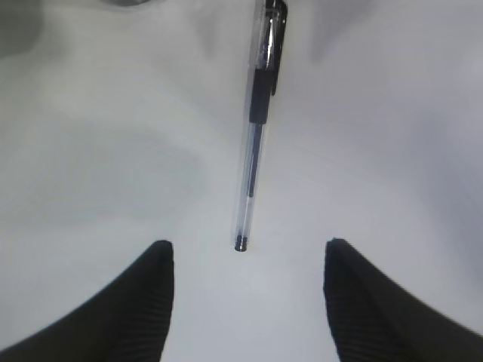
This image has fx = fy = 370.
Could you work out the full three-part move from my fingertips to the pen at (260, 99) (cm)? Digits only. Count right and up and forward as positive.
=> 0.7, 3.5, 10.4
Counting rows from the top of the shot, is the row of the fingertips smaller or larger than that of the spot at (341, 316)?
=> smaller
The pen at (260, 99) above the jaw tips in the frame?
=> yes
